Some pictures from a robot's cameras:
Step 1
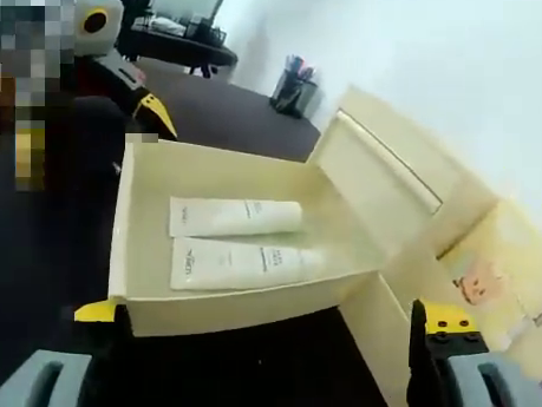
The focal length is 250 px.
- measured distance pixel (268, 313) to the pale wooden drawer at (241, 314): 21 mm
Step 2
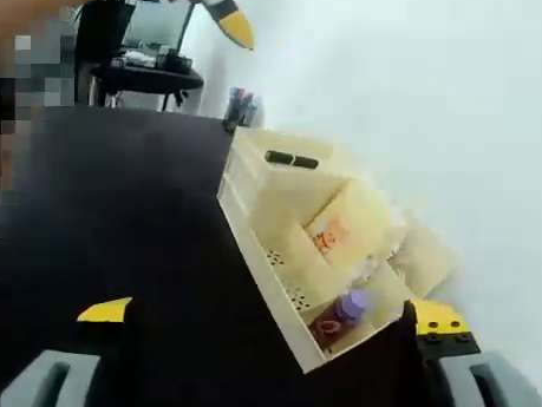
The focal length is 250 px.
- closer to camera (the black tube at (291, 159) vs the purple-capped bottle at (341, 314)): the purple-capped bottle
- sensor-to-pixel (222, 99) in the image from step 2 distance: 1056 mm
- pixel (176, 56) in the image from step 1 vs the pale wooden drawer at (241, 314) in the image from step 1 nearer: the pale wooden drawer at (241, 314) in the image from step 1
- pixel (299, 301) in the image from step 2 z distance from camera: 339 mm
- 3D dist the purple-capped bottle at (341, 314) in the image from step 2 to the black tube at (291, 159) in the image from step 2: 248 mm
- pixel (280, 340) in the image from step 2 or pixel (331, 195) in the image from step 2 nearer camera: pixel (280, 340) in the image from step 2
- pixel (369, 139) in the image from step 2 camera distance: 450 mm
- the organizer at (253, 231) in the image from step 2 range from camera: 350 mm
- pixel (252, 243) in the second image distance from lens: 350 mm
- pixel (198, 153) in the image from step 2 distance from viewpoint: 584 mm
